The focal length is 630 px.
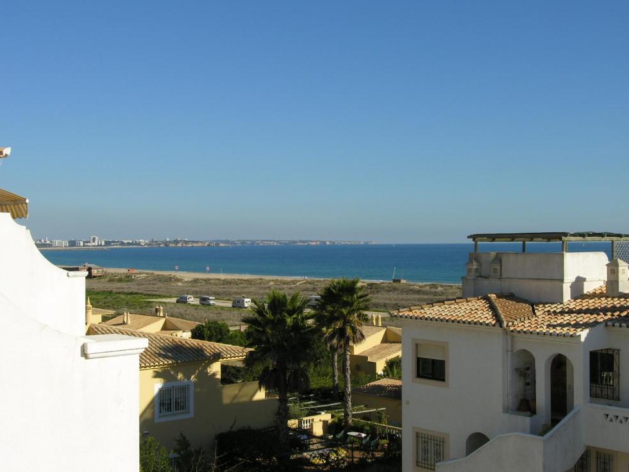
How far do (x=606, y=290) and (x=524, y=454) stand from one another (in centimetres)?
615

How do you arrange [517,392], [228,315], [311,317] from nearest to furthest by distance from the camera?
[517,392], [311,317], [228,315]

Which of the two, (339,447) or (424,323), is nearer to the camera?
(424,323)

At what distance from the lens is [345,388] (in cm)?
2664

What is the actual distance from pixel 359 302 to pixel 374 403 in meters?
5.07

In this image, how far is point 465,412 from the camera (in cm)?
1716

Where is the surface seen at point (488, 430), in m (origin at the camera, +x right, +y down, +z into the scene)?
(4.60, 5.16, 16.62)

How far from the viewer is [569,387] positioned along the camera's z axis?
17.1 m

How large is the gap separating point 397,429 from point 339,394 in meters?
7.95

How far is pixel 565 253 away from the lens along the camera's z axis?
17917 mm

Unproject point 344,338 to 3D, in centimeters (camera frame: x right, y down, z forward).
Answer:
(135, 457, 2798)

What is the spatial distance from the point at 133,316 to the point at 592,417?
3781 cm

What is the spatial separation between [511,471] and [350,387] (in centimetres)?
1261

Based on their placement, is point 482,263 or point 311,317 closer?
point 482,263

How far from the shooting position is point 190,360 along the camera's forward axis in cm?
2141

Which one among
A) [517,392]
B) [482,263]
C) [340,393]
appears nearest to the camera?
[517,392]

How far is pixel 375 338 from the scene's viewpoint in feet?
129

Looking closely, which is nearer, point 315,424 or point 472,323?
point 472,323

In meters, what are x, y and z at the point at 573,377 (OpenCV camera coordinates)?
(6.51, 3.55, 15.75)

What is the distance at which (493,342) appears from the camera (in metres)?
16.6

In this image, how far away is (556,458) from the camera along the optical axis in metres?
14.7

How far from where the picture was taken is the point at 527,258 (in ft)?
61.8

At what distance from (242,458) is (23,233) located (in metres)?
13.5
